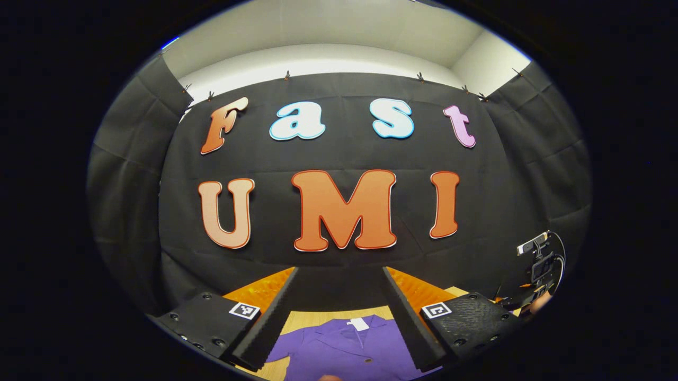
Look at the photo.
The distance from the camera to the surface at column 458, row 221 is 66.9cm.
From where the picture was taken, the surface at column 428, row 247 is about 65.4cm away.
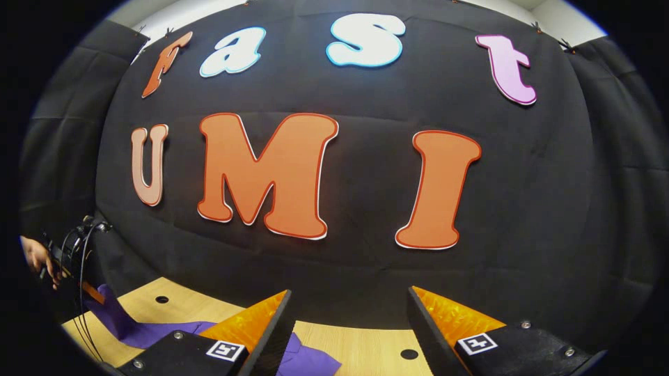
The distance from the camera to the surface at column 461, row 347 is 5.6cm.
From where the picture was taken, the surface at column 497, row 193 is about 48.5cm away.
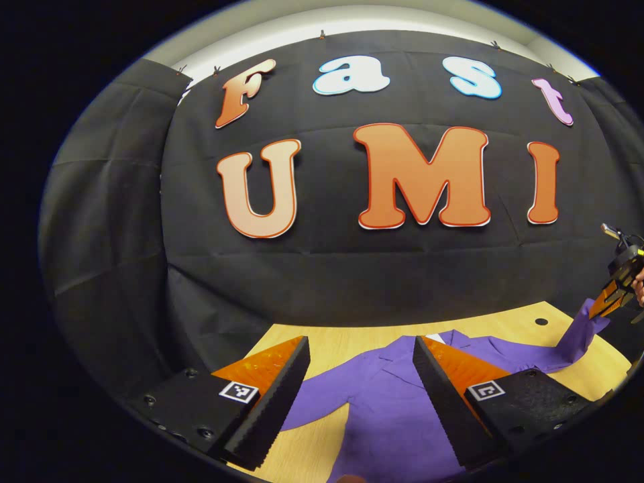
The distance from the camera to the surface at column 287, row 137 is 62.2cm.
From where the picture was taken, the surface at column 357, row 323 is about 75.3cm away.
